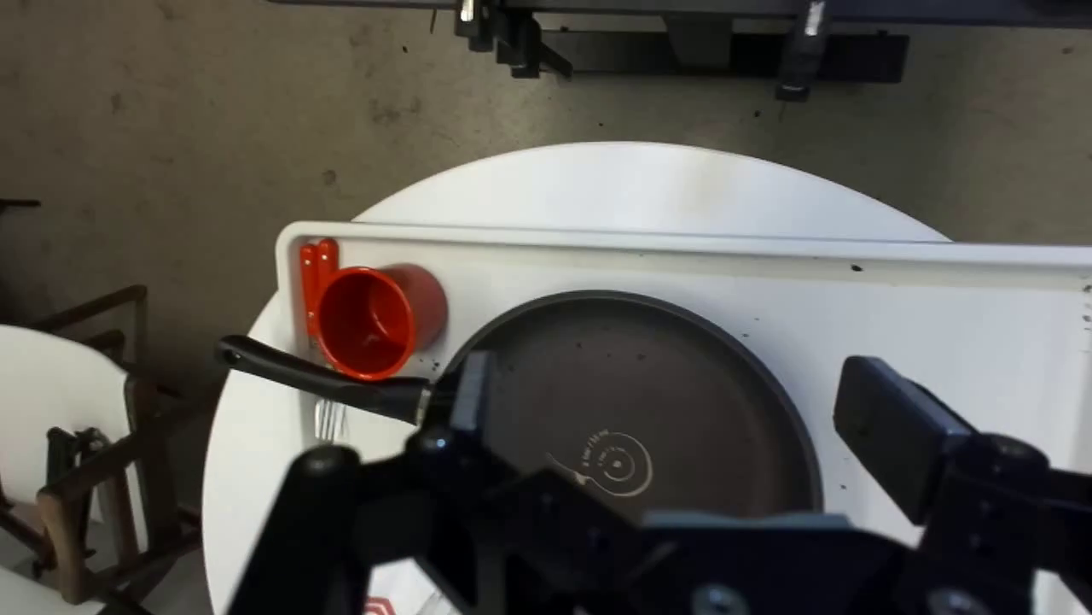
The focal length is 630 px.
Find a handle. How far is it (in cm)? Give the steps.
Location: (388, 398)
Endpoints: (217, 351), (419, 402)
Size in pixels = √((419 - 217)² + (402 - 351)²) = 208 px
Real size ≈ 18.5 cm
Distance = focal length · real size / size in pixels = 630 · 18.5 / 208 = 56.0 cm
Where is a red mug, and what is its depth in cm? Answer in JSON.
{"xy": [380, 310], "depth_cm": 57.8}
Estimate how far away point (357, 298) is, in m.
0.556
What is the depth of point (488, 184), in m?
0.538
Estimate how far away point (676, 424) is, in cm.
51.4
